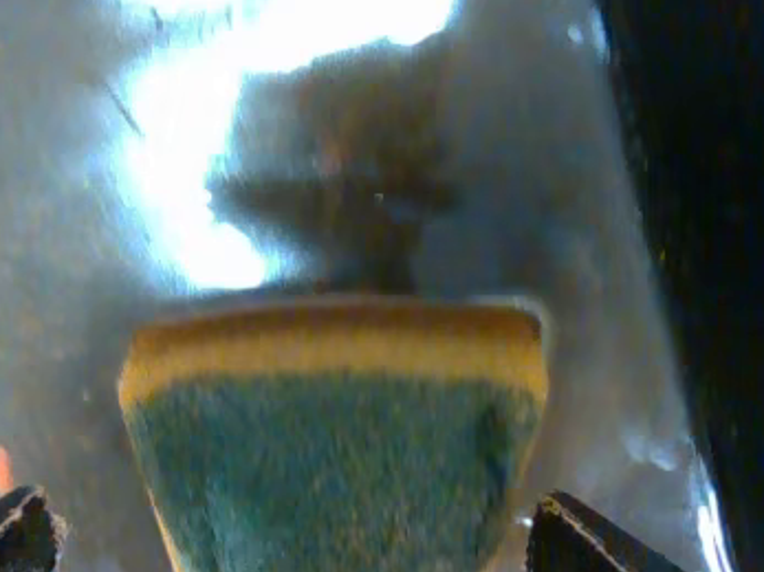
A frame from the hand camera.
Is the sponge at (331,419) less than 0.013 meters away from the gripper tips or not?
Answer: no
